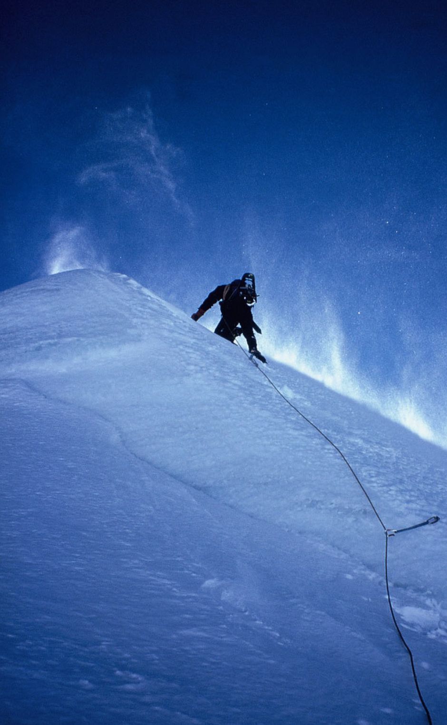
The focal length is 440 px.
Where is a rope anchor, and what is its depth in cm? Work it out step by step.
Pixel: (409, 528)
Endpoints: (385, 533), (438, 518)
Span in the image = √((438 − 385)² + (533 − 518)²) = 55 px
Real span ≈ 48.0 cm
Distance = focal length × real span / span in the image = 440 × 48.0 / 55 = 384.0 cm
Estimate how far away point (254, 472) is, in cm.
437.6
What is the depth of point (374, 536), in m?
3.829
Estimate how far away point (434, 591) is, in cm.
336.5
